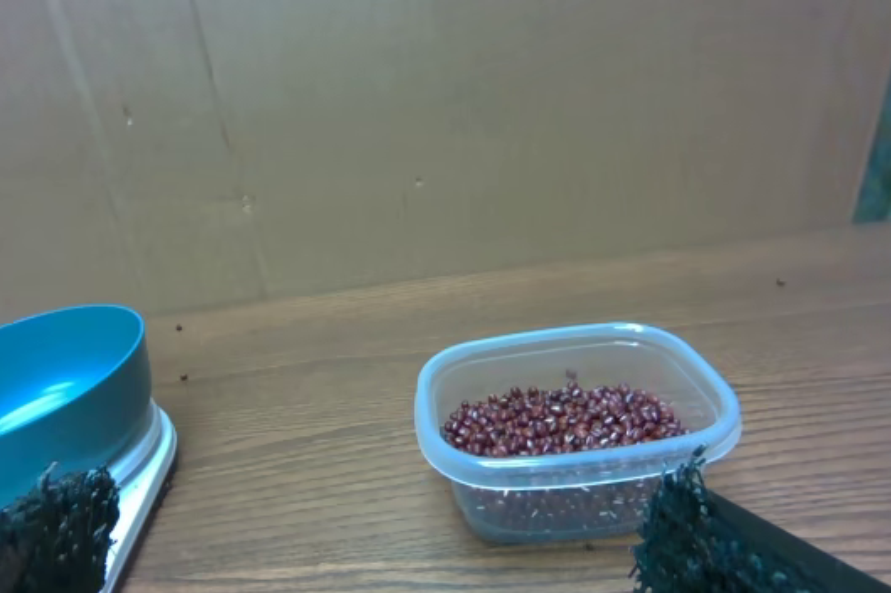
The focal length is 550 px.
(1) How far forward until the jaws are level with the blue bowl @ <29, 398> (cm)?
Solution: about 27.2 centimetres
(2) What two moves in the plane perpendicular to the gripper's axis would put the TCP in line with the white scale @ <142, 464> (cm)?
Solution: left by 16.4 centimetres, then down by 17.8 centimetres
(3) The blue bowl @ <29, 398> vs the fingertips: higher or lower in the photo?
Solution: higher
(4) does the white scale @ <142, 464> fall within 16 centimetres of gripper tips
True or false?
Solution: false
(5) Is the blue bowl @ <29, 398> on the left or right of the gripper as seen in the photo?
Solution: left
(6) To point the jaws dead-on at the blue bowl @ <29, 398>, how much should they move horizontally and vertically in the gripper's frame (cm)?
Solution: left by 27.4 centimetres, then down by 16.8 centimetres
